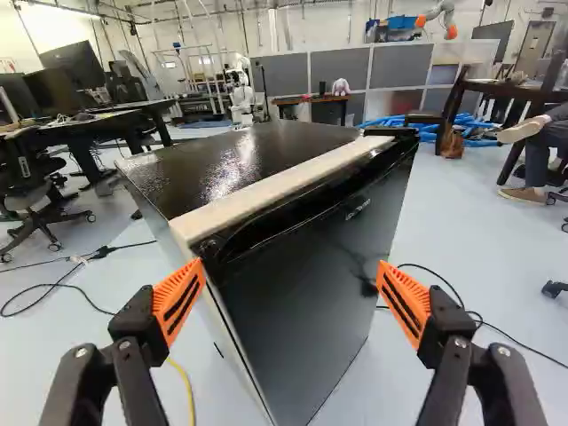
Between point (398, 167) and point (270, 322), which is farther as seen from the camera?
point (398, 167)

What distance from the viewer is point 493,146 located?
2778 mm

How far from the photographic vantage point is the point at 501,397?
3.31 inches

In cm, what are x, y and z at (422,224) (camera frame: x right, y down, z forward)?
(91.8, 2.3, 149.8)

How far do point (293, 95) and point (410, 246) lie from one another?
2.864 metres

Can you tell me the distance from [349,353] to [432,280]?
27.20 inches

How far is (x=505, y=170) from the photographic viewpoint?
181.4cm

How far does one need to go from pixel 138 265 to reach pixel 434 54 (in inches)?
169.49

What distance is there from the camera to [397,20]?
9.606ft

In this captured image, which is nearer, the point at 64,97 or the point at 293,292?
the point at 293,292

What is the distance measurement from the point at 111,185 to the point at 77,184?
47.1cm

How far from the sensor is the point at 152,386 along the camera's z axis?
0.087 meters

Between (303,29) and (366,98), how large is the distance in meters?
5.599

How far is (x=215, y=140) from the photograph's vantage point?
19.40 inches

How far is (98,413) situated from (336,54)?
12.417 ft

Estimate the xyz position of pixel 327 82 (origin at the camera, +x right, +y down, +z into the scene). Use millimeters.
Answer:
(522, -2049, 3106)

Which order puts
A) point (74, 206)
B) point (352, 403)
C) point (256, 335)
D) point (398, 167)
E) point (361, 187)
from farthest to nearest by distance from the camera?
point (74, 206) > point (352, 403) > point (398, 167) > point (361, 187) > point (256, 335)

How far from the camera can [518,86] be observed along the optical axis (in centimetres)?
165.3

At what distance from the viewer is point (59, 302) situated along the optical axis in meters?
1.115

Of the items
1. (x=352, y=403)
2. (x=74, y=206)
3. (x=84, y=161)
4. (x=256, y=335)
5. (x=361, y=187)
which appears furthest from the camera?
(x=84, y=161)

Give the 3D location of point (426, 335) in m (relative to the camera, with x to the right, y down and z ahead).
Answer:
(0.073, 0.062, 0.115)

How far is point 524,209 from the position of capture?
155.5 cm

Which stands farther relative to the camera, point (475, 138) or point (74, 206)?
point (475, 138)
